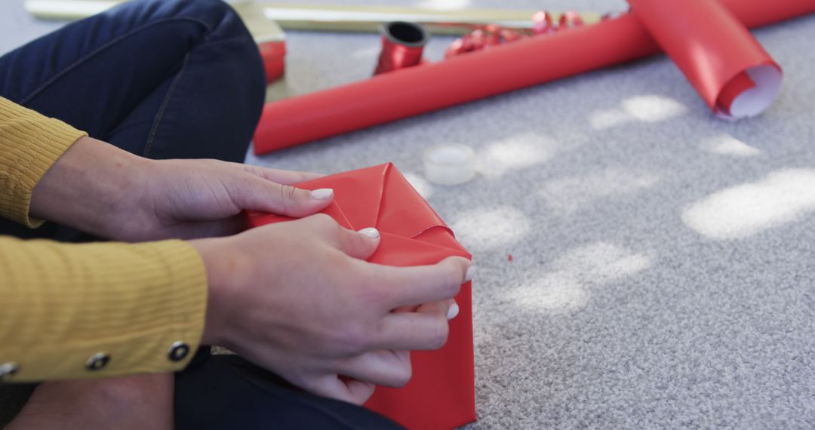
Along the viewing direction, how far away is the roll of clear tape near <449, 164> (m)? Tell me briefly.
Depth: 1.17m.

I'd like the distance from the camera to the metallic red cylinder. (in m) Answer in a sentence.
It's 1.29m away.

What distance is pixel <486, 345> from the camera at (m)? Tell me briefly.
Depth: 0.98m.

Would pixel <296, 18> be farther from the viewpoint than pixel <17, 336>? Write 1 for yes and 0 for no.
1

